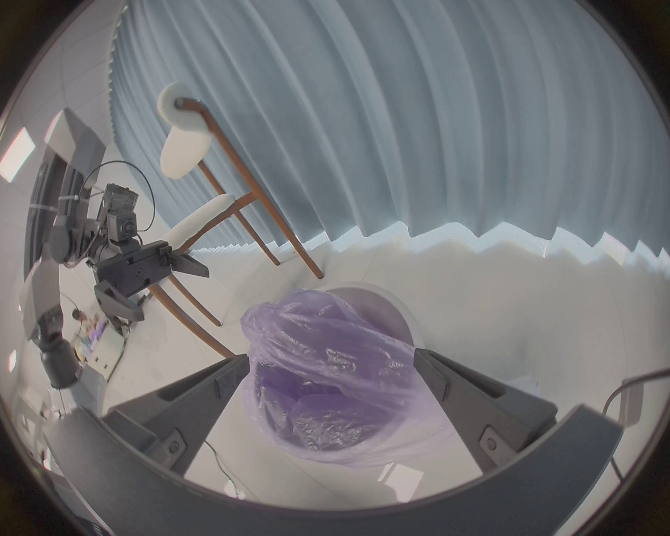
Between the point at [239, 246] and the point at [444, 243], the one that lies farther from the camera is the point at [239, 246].
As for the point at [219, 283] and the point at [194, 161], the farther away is the point at [219, 283].
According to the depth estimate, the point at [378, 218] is 656 mm from the camera.
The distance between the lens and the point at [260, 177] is 725 mm.
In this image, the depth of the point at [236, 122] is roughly 551 mm.
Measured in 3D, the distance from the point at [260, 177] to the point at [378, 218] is 549 mm.
